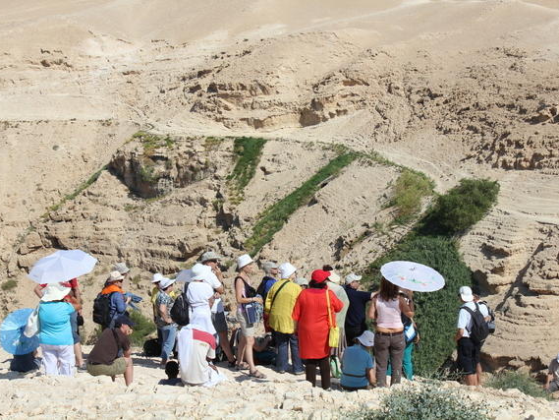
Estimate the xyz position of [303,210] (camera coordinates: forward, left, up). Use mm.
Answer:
(18378, -557, -23)

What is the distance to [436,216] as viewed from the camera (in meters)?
15.1

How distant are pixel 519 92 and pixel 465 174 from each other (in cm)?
288

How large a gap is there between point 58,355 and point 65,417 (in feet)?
6.44

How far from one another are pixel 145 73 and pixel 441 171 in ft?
51.1

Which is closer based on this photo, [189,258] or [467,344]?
[467,344]

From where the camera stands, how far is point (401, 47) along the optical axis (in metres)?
23.2

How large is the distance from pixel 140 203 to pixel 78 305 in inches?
502

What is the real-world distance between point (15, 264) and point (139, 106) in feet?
25.4

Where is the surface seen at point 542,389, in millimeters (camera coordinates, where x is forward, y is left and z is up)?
(10841, -3667, -2491)

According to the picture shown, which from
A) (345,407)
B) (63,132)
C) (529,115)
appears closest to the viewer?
(345,407)

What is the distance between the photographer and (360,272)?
596 inches

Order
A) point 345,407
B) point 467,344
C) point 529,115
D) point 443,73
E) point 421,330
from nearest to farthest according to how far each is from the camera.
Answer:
point 345,407
point 467,344
point 421,330
point 529,115
point 443,73

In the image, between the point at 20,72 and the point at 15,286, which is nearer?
the point at 15,286

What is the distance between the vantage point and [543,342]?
12039 mm

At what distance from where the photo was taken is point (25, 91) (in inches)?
1154

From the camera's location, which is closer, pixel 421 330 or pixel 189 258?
pixel 421 330

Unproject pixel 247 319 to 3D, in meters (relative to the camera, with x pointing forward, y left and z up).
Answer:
(9.65, 0.40, -1.36)

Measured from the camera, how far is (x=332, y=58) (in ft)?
79.6

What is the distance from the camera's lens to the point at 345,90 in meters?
22.3

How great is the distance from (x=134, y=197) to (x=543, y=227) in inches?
512

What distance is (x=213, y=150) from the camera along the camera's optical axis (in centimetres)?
2182

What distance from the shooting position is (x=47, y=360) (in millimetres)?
8860
